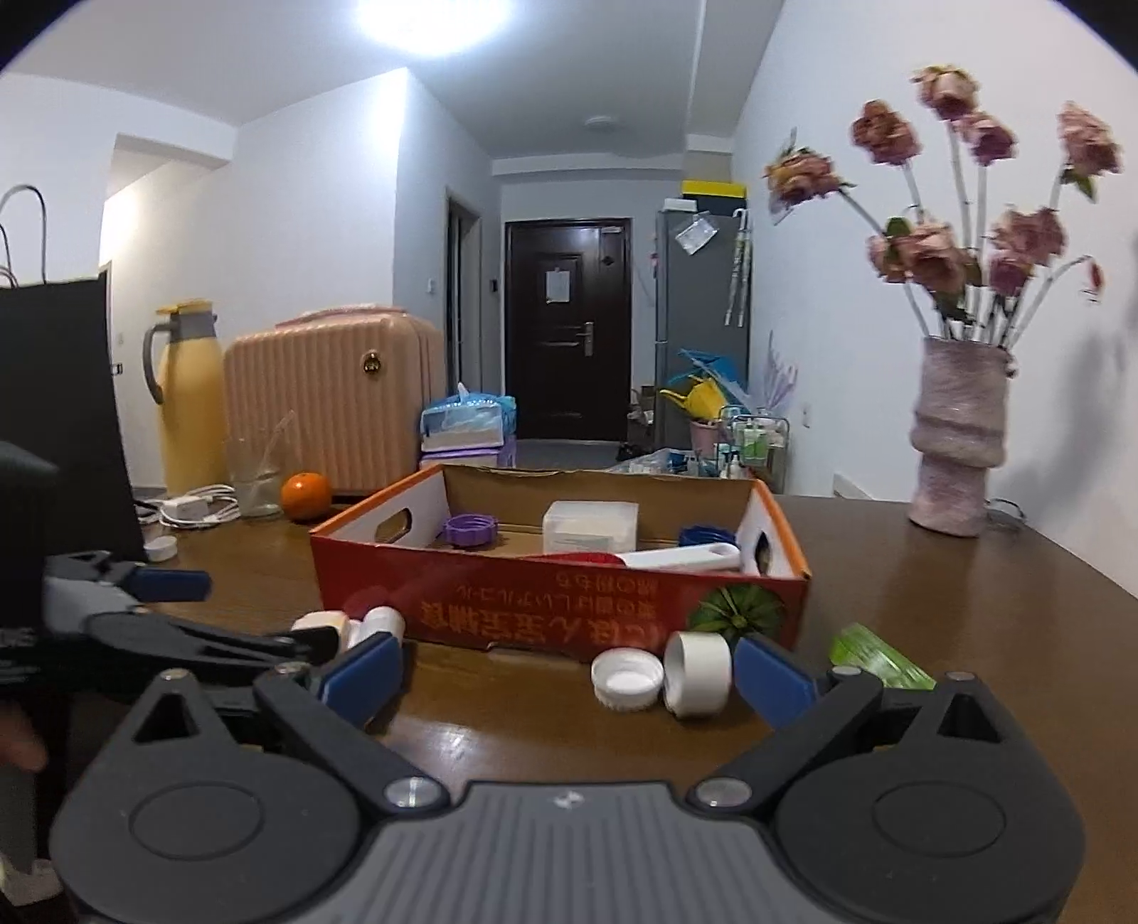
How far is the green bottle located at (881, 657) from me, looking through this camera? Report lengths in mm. 264
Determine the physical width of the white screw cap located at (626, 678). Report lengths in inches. 1.6
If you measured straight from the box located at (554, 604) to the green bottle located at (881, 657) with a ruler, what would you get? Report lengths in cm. 20.1
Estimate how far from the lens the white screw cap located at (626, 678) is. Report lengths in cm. 28.8
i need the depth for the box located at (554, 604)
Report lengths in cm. 31.5
